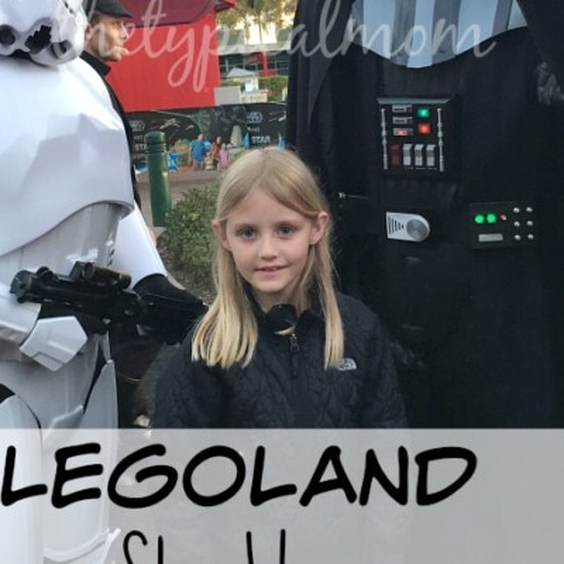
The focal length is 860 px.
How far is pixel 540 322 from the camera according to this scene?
178 centimetres

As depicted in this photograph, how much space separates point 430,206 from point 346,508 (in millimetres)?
621

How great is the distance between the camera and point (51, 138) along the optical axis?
1694 millimetres

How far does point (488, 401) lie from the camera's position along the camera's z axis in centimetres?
186

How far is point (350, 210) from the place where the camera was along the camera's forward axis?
1.94 metres

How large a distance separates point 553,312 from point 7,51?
3.98ft

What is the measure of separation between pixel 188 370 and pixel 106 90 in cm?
77

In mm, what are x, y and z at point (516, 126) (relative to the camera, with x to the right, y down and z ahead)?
(458, -305, 1689)

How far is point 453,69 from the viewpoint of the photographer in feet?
5.60

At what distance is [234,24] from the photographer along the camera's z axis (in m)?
44.7

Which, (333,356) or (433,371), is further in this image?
(433,371)

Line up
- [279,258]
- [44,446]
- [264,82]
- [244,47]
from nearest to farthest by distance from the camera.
1. [279,258]
2. [44,446]
3. [264,82]
4. [244,47]

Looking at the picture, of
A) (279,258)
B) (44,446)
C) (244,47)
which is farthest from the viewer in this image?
(244,47)

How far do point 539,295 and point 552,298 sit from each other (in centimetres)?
3

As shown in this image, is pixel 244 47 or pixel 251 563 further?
pixel 244 47

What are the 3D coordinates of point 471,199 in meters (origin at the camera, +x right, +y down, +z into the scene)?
(0.38, -0.17, 1.74)

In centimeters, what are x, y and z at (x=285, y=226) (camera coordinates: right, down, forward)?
(1, -10, 155)

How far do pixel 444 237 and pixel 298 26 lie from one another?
0.63 m

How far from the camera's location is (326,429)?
1.53 metres

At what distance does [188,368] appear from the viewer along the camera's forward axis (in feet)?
5.03

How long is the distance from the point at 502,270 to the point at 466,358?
218mm

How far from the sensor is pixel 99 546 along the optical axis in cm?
196

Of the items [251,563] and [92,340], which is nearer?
[251,563]
